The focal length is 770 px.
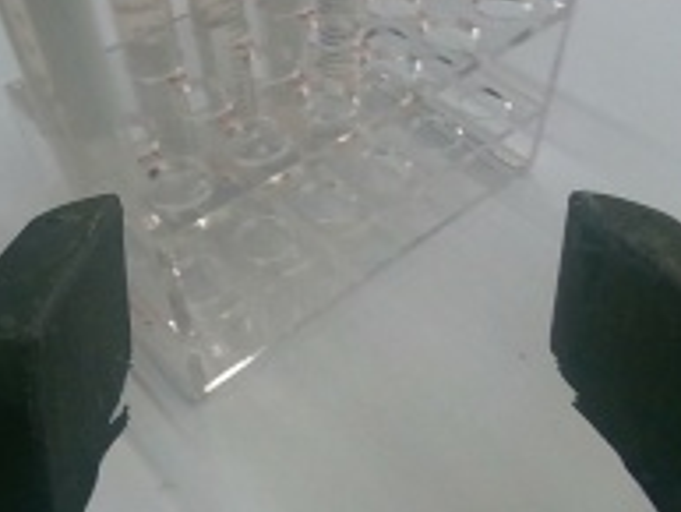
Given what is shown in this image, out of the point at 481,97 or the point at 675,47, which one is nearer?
the point at 481,97

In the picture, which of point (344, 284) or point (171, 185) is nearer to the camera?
point (171, 185)

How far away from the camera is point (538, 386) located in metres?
0.232

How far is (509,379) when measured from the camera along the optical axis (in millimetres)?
233

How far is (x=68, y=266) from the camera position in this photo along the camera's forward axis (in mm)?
79

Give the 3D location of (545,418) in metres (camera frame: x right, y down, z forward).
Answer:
(0.058, 0.047, 0.225)

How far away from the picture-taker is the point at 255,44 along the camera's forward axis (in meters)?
0.231

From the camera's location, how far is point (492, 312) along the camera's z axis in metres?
0.250

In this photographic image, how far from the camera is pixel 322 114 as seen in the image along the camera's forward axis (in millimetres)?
208

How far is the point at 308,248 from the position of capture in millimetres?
241

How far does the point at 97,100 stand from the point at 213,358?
0.112 meters

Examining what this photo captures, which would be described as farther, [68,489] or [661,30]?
[661,30]

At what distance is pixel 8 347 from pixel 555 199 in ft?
0.798

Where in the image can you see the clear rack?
(336, 167)

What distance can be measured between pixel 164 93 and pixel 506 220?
0.129m

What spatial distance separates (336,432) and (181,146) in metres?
0.091

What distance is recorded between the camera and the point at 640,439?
0.285ft

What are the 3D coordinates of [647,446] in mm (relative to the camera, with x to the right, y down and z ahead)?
(33, 21, 85)
